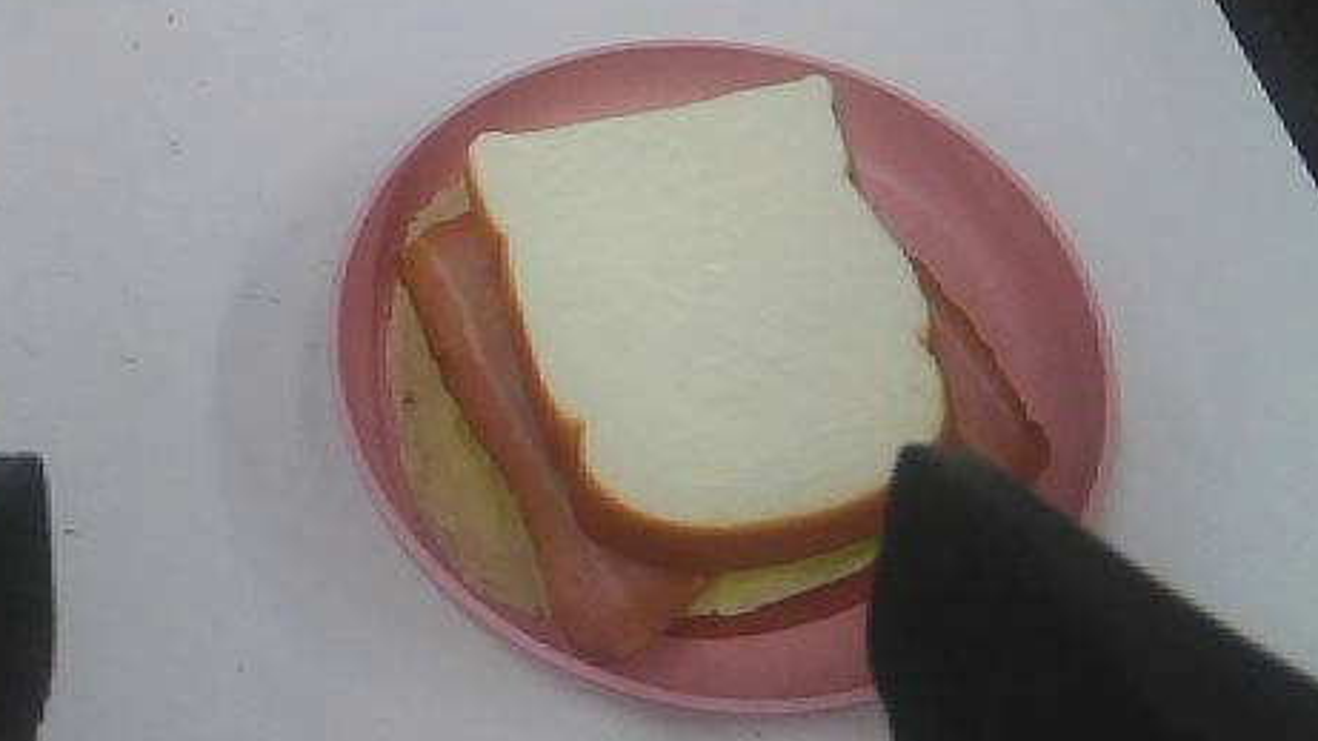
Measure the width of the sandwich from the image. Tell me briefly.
The real width of the sandwich is roughly 14.1 cm.

